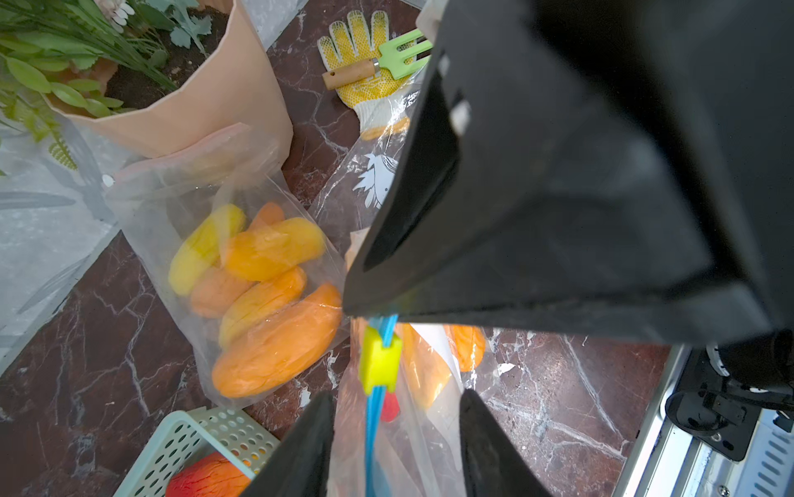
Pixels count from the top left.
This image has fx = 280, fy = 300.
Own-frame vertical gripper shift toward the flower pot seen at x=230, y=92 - Up.
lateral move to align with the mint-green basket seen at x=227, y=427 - 17.8 cm to the left.
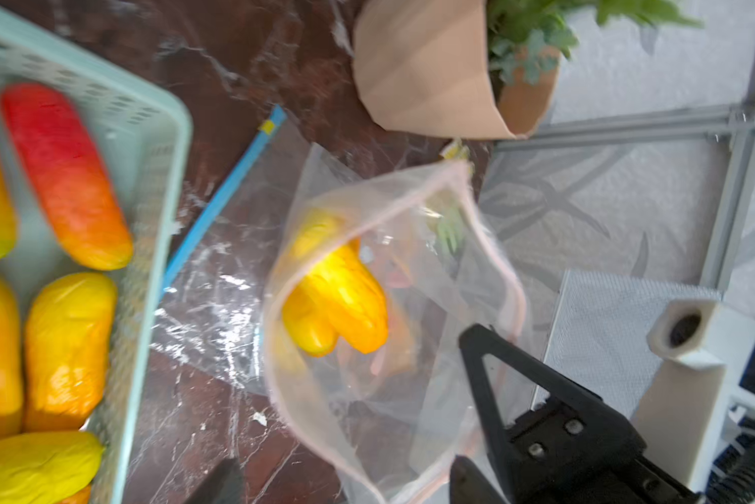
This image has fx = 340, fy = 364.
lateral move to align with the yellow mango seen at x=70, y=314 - 19.1 cm to the left.
